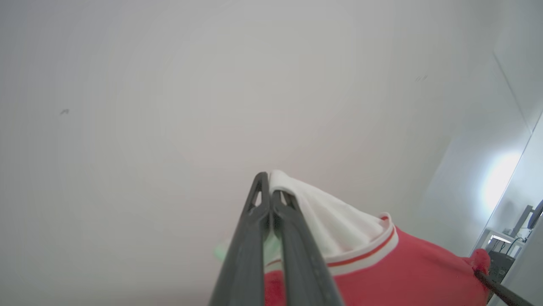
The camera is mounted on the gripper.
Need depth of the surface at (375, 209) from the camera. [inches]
16.7

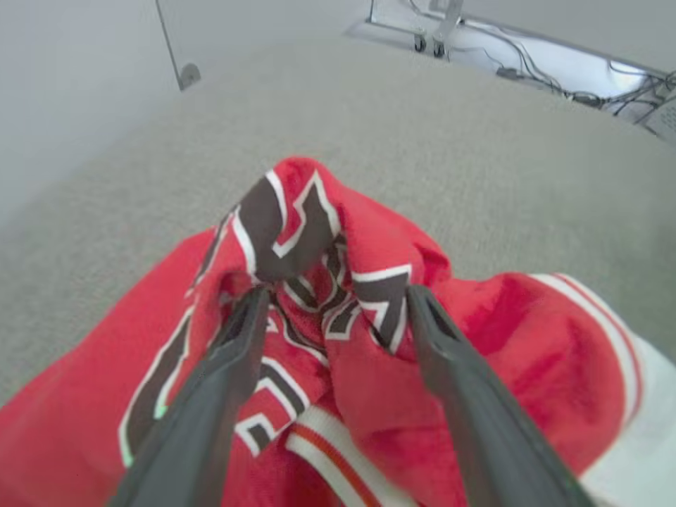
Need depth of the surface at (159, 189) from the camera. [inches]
8.7

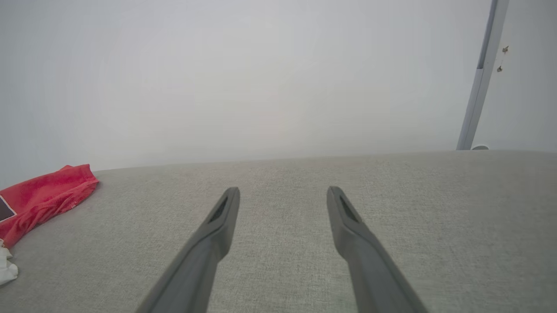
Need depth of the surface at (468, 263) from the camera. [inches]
6.7

